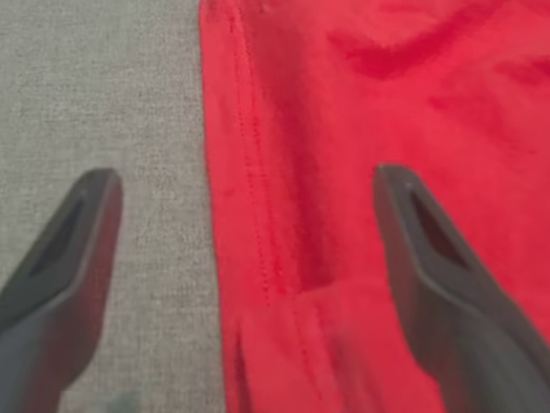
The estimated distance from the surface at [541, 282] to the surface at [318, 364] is 0.072 m.
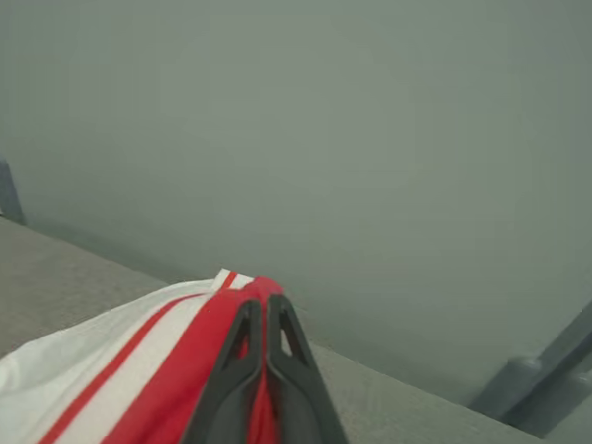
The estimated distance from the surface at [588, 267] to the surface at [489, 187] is 0.146 m.
